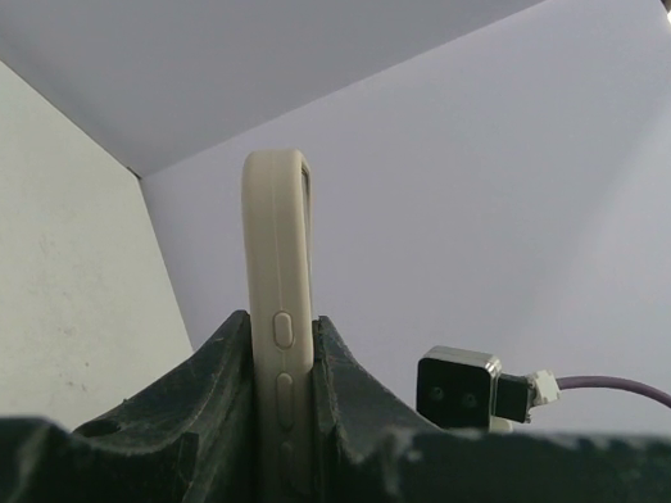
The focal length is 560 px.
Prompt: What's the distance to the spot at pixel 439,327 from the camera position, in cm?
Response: 85.1 centimetres

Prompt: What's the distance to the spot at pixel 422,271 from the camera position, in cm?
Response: 87.8 centimetres

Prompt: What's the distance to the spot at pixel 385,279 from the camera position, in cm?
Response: 88.1 centimetres

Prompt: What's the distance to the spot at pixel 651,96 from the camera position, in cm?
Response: 92.5 centimetres

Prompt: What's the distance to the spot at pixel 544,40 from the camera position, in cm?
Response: 97.2 centimetres

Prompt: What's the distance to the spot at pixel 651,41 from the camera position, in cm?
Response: 95.3 centimetres

